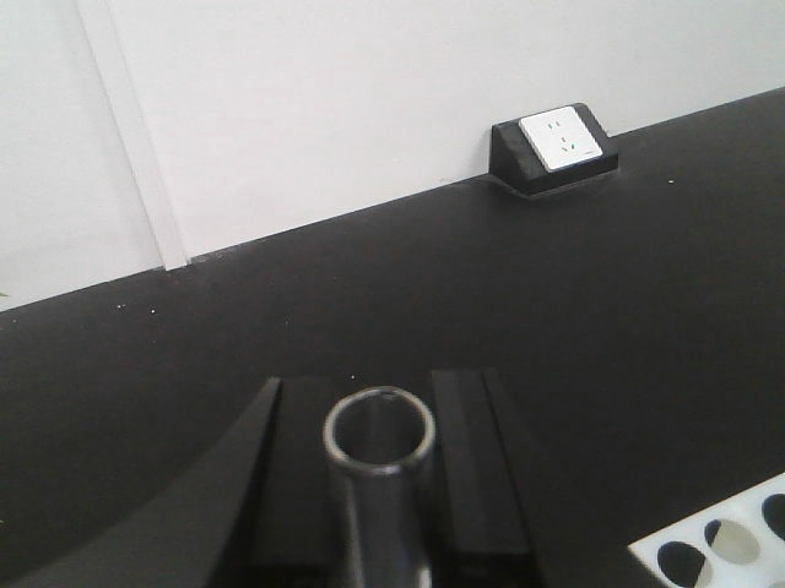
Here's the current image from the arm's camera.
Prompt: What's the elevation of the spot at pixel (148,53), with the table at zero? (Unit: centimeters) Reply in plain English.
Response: Its height is 23.1 centimeters.

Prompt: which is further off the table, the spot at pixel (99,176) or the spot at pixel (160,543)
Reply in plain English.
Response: It's the spot at pixel (160,543).

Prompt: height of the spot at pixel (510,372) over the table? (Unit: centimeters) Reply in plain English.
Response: It's 0.0 centimeters up.

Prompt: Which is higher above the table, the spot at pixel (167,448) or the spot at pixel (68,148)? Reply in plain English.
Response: It's the spot at pixel (68,148).

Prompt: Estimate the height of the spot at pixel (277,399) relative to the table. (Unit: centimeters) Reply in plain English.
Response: It's 29.1 centimeters up.

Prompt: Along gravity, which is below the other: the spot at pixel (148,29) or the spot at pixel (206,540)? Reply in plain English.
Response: The spot at pixel (148,29) is lower.

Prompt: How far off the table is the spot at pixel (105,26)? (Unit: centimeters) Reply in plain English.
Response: It's 26.2 centimeters up.

